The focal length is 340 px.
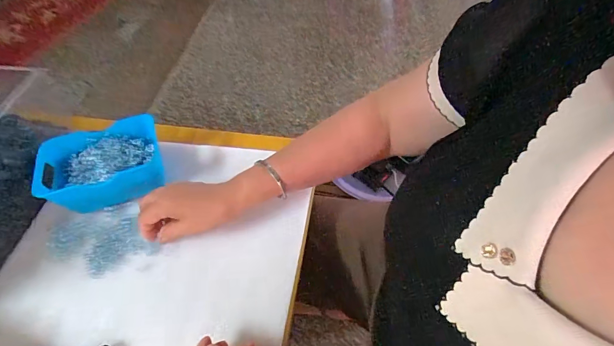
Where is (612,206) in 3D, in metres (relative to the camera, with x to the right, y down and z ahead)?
(0.140, 0.015, 0.157)

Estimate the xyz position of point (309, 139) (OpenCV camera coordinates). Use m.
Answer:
(0.003, -0.041, 0.423)

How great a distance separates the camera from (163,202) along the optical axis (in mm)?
399

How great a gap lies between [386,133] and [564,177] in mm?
248

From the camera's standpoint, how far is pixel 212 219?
0.419 m

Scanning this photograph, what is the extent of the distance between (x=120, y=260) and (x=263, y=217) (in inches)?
7.46

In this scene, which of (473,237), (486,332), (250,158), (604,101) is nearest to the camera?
(604,101)

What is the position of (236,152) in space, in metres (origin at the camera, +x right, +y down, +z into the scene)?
(-0.108, -0.032, 0.519)

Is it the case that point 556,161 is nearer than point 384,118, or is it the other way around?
point 556,161

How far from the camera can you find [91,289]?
16.33 inches

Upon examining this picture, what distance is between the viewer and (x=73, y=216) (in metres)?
0.467

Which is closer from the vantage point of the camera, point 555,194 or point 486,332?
point 555,194

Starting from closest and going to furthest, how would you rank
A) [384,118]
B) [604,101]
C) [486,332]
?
[604,101] → [486,332] → [384,118]

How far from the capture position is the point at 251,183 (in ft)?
1.408

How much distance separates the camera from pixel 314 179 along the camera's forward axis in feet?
1.445

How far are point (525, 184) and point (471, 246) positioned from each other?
1.95 inches

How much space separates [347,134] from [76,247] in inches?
14.93

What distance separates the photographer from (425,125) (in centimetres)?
39.9

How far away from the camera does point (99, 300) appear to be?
0.407 m

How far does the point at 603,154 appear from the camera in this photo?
15.9cm

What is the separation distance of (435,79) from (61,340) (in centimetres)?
48.6

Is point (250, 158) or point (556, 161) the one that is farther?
point (250, 158)

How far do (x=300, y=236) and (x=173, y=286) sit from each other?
17.1 cm
